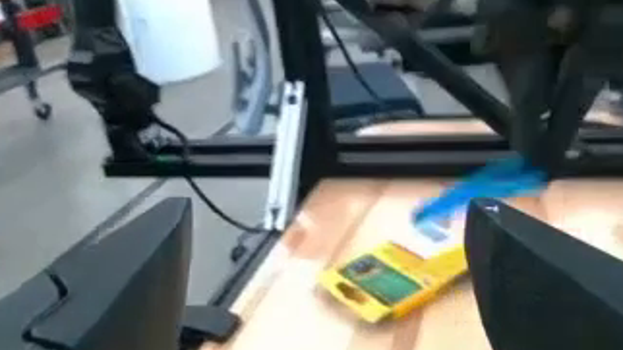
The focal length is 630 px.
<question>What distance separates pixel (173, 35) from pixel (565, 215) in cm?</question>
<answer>~402.2 cm</answer>
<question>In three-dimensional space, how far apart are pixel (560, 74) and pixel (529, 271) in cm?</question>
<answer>~21.1 cm</answer>
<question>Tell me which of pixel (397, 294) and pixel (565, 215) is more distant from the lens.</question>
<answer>Pixel (565, 215)</answer>
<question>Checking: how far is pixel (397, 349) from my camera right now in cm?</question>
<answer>~41.2 cm</answer>
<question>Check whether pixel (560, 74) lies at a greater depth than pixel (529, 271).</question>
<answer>Yes</answer>
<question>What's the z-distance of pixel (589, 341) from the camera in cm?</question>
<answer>~7.5 cm</answer>
